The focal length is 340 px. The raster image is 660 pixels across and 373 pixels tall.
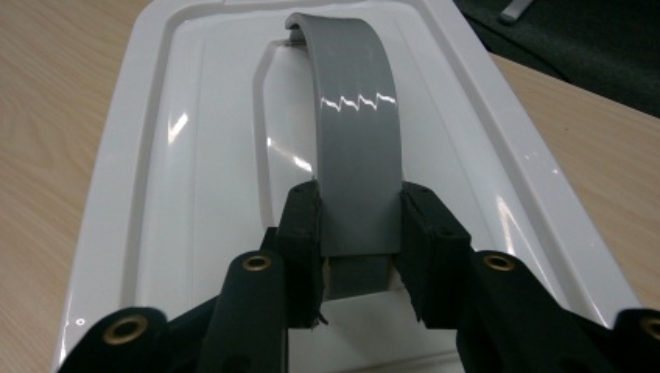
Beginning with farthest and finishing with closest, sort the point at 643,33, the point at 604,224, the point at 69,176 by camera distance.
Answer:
the point at 643,33 > the point at 69,176 > the point at 604,224

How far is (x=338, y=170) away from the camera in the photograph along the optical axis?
99 millimetres

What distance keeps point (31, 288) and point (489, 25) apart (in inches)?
63.97

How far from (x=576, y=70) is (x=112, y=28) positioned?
1.48 meters

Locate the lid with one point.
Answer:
[193,156]

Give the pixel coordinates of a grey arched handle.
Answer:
(354, 140)

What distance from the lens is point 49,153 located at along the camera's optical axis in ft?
0.96

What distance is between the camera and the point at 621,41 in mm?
1341

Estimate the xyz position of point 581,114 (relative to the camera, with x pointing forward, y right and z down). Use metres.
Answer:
(0.320, 0.240, -0.069)

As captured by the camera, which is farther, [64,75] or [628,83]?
[628,83]

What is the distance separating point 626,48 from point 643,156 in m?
1.44

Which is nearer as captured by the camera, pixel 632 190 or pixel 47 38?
pixel 632 190

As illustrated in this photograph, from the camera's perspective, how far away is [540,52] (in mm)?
1308

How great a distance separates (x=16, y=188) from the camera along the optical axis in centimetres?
27.4

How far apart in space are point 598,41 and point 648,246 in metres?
1.51

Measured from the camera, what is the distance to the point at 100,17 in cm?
39.4

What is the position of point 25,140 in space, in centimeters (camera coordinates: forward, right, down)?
(30.0, -27.1, -4.1)

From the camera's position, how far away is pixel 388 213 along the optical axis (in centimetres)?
10.1

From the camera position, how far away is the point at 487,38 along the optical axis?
1349 mm
